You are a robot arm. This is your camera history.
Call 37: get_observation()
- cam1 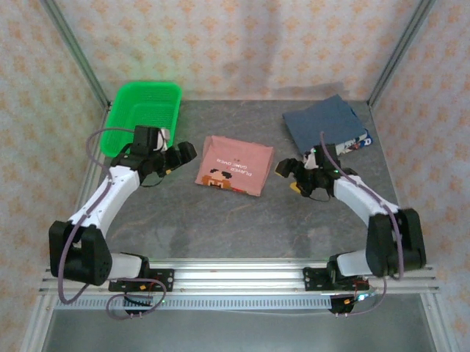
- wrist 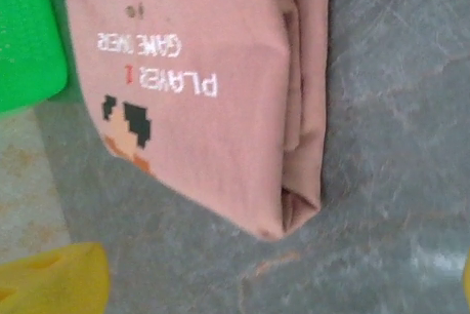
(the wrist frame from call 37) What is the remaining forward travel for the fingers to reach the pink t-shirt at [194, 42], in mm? 137
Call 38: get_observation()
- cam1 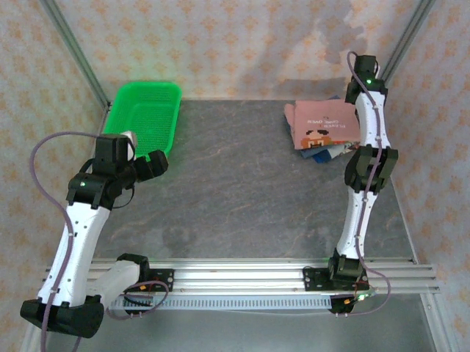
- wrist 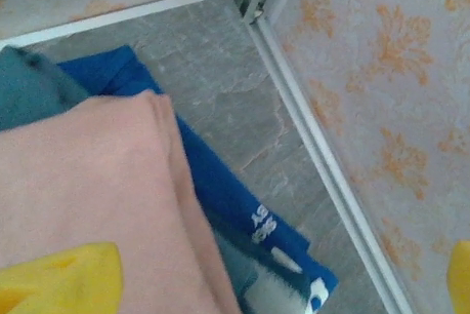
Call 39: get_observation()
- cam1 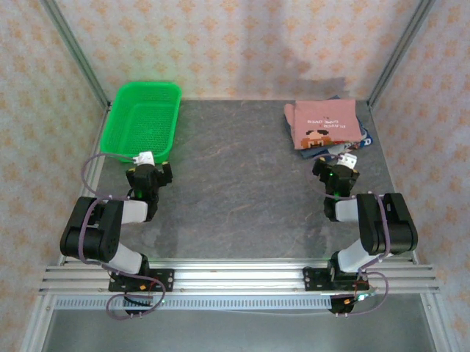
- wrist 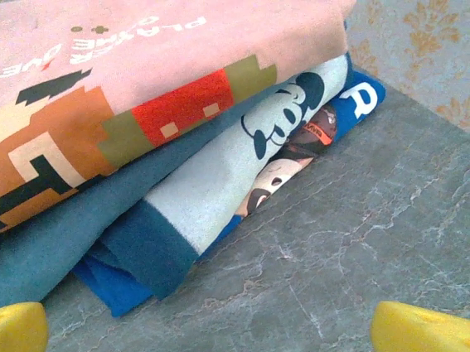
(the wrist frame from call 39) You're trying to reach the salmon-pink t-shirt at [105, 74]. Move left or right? left
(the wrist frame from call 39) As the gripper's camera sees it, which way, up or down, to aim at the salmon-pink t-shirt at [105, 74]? up
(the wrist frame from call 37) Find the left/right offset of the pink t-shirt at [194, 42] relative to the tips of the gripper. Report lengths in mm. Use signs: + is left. 48
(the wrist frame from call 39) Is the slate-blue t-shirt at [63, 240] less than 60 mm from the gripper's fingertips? no
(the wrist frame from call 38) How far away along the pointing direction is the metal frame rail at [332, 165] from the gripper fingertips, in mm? 235
